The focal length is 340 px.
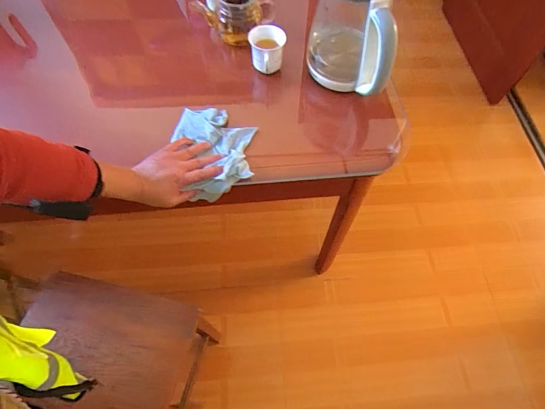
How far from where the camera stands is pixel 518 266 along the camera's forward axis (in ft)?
4.174

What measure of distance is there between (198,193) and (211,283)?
0.731 m

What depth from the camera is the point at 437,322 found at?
1.180 metres

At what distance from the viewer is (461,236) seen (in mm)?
1337

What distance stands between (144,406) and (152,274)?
615 mm

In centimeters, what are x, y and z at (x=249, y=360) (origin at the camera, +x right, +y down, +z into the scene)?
(-7.4, 52.0, 112.5)

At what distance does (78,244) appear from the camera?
1.318m

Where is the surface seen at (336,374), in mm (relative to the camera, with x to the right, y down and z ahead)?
(208, 556, 1090)

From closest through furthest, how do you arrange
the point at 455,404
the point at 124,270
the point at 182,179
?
1. the point at 182,179
2. the point at 455,404
3. the point at 124,270

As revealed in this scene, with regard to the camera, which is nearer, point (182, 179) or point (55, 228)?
point (182, 179)

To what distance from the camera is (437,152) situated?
60.12 inches

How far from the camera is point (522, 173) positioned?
1.446m

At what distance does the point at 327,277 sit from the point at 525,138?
1.151m

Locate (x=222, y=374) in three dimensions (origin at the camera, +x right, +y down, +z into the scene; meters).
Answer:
(-0.162, 0.555, 1.108)

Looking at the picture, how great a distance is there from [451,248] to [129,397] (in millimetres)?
1197

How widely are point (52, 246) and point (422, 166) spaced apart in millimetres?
1542

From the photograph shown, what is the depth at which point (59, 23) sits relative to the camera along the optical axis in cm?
225.1

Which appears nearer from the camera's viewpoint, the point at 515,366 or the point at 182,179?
the point at 182,179

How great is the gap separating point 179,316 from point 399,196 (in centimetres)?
101.9

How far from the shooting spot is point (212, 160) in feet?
1.945

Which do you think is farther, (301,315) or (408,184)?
(408,184)

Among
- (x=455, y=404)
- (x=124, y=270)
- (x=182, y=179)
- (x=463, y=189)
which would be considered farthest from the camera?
(x=463, y=189)

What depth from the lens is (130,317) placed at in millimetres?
776
